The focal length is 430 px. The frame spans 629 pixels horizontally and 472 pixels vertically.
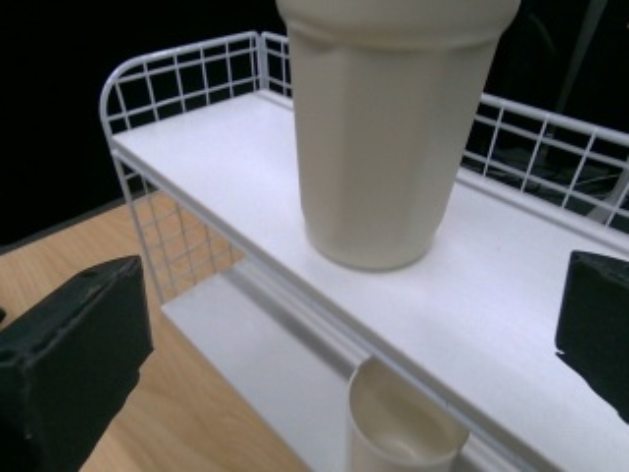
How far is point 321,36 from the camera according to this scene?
0.157 meters

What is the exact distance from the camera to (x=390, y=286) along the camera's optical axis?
215 millimetres

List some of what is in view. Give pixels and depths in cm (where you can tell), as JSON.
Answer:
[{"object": "white wire rack", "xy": [211, 148]}, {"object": "tall cream tumbler", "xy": [384, 126], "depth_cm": 16.9}, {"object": "small open cream cup", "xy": [400, 429], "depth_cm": 32.7}]

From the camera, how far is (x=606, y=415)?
0.534 feet

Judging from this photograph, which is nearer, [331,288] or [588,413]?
[588,413]

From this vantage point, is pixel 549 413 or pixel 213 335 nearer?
pixel 549 413

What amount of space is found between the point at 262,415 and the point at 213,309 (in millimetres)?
129

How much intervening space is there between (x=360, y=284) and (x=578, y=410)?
0.340 ft

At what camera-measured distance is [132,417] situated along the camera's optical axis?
360 mm

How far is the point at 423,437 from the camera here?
1.074 ft

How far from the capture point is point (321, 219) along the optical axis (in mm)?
214

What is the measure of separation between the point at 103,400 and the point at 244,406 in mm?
323

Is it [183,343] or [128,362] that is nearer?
[128,362]

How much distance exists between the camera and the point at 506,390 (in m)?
0.171

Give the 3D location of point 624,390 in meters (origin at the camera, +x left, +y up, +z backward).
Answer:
(-0.054, -0.027, -0.073)

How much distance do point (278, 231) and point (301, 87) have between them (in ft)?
0.293

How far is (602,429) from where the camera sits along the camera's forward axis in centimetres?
15.9

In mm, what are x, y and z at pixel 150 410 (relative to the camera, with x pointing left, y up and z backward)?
(142, -151, -366)
